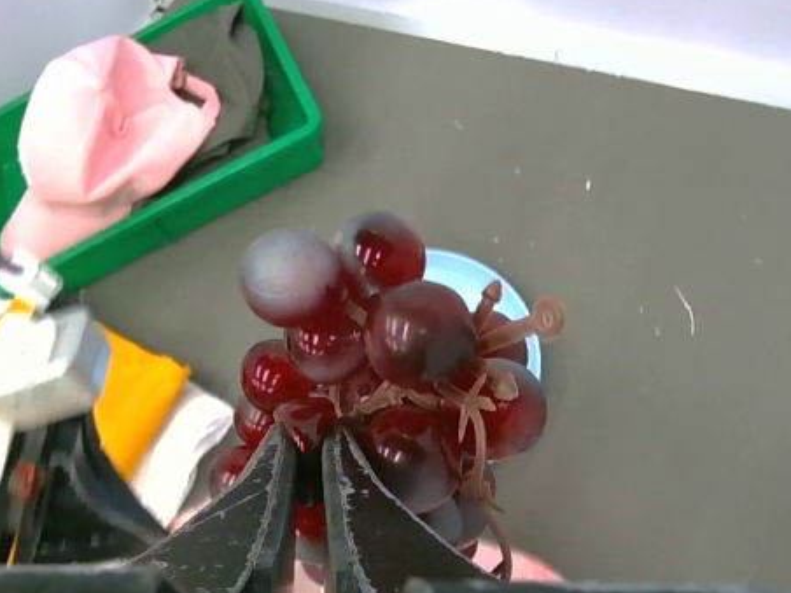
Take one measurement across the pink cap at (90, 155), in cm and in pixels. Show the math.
Actual span ≈ 13.0 cm
Edge pixels: (28, 104), (141, 197)
Span in pixels = √((141 - 28)² + (197 - 104)²) = 146 px
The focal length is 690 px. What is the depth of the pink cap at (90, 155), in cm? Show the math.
Depth = focal length · actual span / span in pixels = 690 · 13.0 / 146 = 61.4 cm
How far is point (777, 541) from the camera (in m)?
0.44
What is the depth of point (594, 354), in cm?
52.2
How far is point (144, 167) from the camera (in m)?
0.61
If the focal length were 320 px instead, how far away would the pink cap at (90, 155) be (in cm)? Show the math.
Depth = focal length · actual span / span in pixels = 320 · 13.0 / 146 = 28.5 cm
